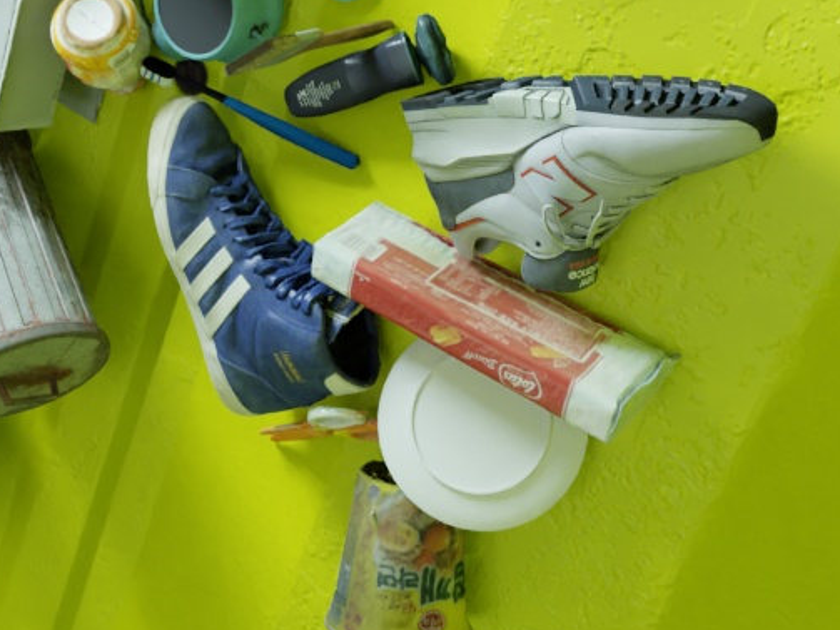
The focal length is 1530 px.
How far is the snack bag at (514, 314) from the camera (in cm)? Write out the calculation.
Edge pixels: (330, 230), (635, 398)
True span parallel to the image plane ~ 21.9 cm
Apparent span = sqrt((635 - 330)**2 + (398 - 230)**2) = 348 px
Depth = focal length * true span / apparent span = 1530 * 21.9 / 348 = 96.3 cm
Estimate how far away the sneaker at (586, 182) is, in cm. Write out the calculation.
Edge pixels: (412, 147), (776, 133)
True span parallel to the image plane ~ 21.7 cm
Apparent span = sqrt((776 - 412)**2 + (147 - 133)**2) = 364 px
Depth = focal length * true span / apparent span = 1530 * 21.7 / 364 = 91.2 cm
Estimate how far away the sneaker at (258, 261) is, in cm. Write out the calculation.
Edge pixels: (187, 95), (303, 409)
True span parallel to the image plane ~ 22.8 cm
Apparent span = sqrt((303 - 187)**2 + (409 - 95)**2) = 335 px
Depth = focal length * true span / apparent span = 1530 * 22.8 / 335 = 104.1 cm
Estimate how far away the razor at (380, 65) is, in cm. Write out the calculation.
Edge pixels: (284, 93), (450, 52)
True span parallel to the image plane ~ 11.3 cm
Apparent span = sqrt((450 - 284)**2 + (93 - 52)**2) = 171 px
Depth = focal length * true span / apparent span = 1530 * 11.3 / 171 = 101.1 cm
